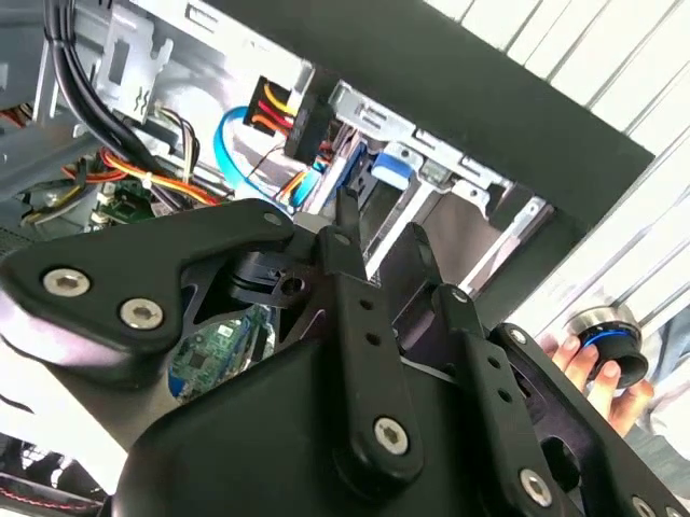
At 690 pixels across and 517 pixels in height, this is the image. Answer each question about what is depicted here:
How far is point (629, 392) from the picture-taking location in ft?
1.328

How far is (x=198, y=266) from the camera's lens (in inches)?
3.49

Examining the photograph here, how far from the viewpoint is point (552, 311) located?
417 mm

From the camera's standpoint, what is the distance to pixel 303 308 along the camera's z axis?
0.113 m

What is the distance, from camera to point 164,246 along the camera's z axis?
84mm

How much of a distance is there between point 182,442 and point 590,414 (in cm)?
9.0

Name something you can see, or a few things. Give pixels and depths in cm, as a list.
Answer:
- round knob (606, 336): 39.4 cm

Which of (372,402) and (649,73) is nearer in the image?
(372,402)

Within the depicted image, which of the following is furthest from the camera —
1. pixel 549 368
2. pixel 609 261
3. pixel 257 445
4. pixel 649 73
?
pixel 609 261

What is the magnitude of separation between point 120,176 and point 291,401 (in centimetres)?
30.2

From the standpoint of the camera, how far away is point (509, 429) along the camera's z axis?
0.250 ft

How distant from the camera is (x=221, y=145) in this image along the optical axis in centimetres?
17.6

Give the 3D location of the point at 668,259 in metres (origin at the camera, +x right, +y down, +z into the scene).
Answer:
(0.292, 0.003, 0.379)

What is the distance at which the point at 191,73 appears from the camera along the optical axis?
1.040 ft

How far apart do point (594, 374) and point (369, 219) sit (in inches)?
12.25

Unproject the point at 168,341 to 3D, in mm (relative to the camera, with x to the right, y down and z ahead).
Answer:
(-28, 14, 67)

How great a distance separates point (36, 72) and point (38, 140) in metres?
0.079

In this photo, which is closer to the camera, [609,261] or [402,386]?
[402,386]
